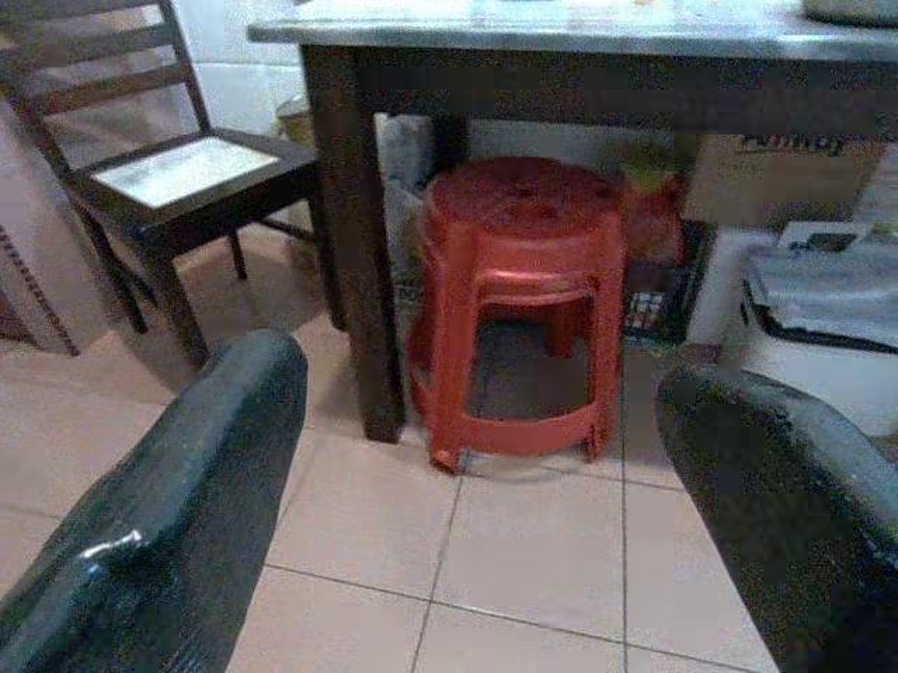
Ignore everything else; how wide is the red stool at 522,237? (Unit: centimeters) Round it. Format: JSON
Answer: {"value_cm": 30}
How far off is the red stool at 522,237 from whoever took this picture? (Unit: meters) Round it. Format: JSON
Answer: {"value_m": 0.74}
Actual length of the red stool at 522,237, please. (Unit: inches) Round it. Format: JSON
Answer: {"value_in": 18}
